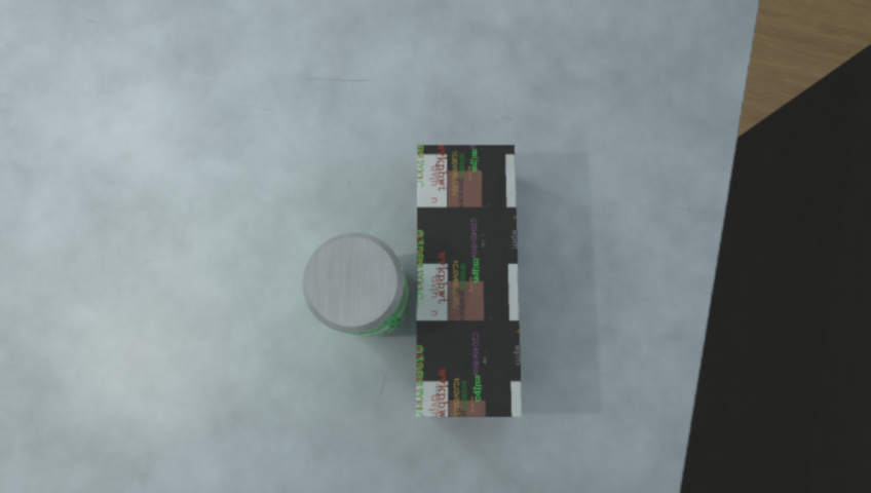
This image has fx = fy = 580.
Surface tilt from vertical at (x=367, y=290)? 90 degrees.
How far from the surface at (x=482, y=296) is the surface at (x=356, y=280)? 0.099 m.
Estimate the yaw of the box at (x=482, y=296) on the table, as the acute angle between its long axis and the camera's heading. 1 degree.
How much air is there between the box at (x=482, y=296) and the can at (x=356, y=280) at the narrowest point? 0.007 m.
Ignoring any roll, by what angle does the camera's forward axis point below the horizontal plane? 80 degrees.
